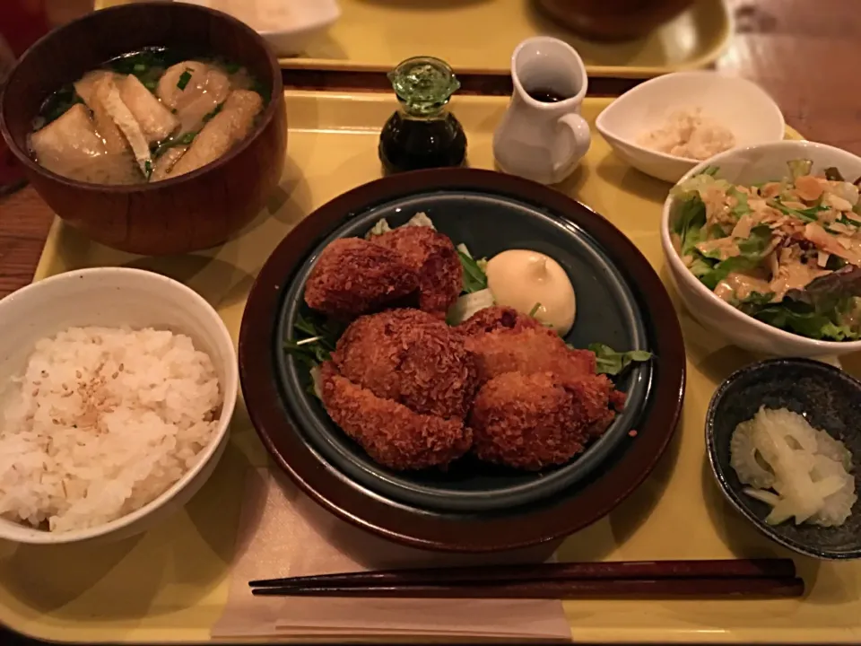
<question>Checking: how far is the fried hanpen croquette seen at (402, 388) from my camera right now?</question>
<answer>433 millimeters</answer>
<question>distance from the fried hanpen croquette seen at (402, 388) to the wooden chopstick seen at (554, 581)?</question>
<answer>102 millimeters</answer>
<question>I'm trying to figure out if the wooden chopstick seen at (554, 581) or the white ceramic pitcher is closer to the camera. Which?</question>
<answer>the wooden chopstick</answer>
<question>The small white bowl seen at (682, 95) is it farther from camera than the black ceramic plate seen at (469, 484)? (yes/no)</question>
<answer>yes</answer>
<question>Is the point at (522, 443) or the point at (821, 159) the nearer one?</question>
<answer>the point at (522, 443)</answer>
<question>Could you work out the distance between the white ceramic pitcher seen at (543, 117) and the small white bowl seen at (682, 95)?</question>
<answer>112 millimeters</answer>
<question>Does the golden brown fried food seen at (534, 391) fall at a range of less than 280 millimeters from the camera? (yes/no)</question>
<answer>no</answer>
